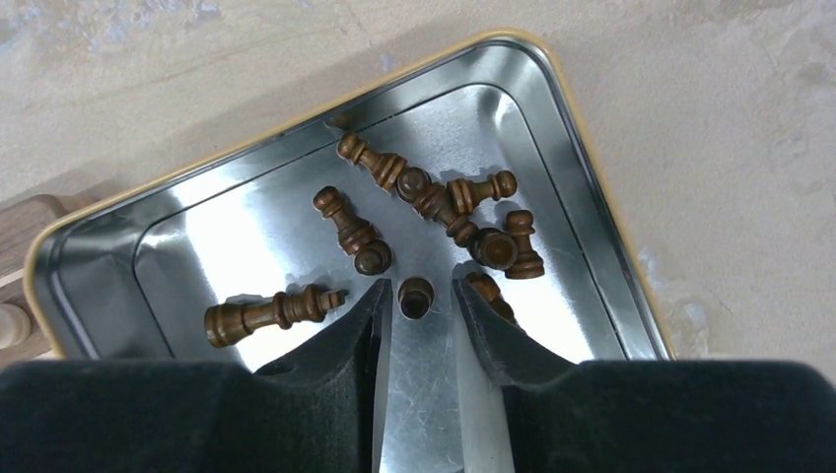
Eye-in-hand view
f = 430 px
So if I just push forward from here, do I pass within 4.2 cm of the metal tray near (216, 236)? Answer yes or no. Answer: no
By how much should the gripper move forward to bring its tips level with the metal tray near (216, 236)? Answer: That'd be 0.036 m.
